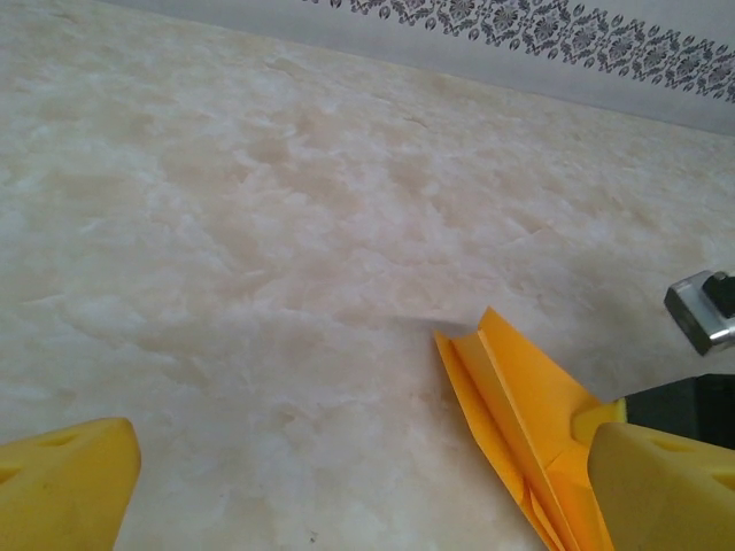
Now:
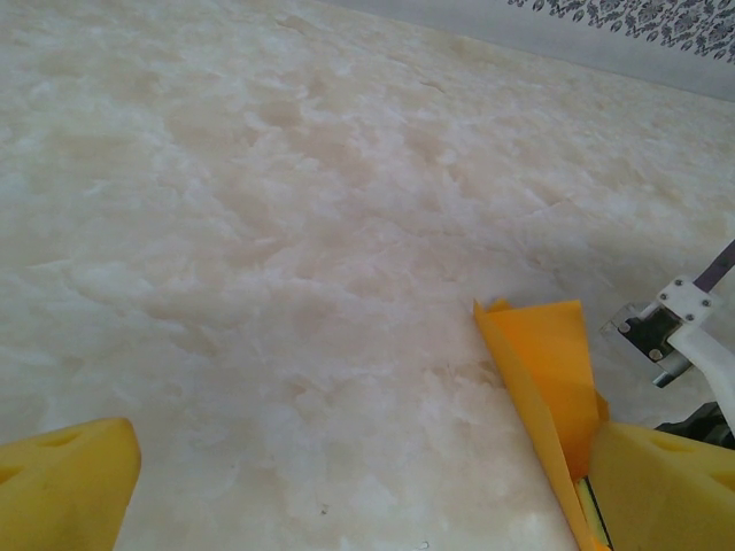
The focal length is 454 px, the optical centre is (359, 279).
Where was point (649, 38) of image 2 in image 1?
[621, 73]
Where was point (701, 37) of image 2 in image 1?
[669, 71]
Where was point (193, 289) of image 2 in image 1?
[184, 322]
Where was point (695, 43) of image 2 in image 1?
[664, 76]
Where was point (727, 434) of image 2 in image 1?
hidden
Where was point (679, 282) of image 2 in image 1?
moved
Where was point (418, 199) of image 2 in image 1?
[403, 229]
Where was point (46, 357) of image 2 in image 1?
[39, 391]
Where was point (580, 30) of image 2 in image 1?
[555, 66]
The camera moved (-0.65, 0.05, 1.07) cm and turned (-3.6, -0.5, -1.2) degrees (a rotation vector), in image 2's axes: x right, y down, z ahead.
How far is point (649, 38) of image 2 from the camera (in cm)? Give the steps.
Match in image 1: (621, 73)
Lens distortion: small
Without the rotation = (621, 73) rotated by (3.6, 0.5, 1.2) degrees = (639, 42)
Shift in x = 639 - 649 = -10 px
Pixels from centre = 639 - 359 = 280 px
Depth = (focal length * move right - pixels from centre * move ahead) / shift = (454 * (-0.65) - 280 * 1.07) / (-10) = (-295.1 - 299.6) / (-10) = -594.7 / (-10) = 59.5 cm
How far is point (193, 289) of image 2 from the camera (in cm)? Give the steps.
Match in image 1: (184, 322)
Lens distortion: small
Without the rotation = (184, 322) rotated by (3.6, 0.5, 1.2) degrees = (189, 290)
Shift in x = 189 - 193 = -4 px, too small to triangulate
Depth by eye ≈ 28.4 cm
